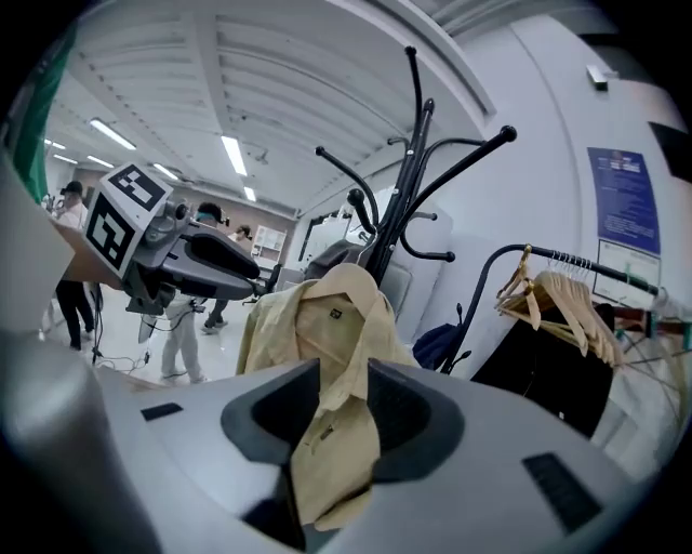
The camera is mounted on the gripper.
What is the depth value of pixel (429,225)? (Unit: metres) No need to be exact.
Somewhere near 0.66 m.

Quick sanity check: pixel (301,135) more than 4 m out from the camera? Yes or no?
no

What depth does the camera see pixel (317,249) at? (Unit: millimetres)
Its depth is about 1402 mm.

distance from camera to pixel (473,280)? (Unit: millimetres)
About 644 mm from the camera.

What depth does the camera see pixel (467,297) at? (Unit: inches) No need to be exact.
That's 25 in.

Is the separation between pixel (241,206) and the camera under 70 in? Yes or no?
no

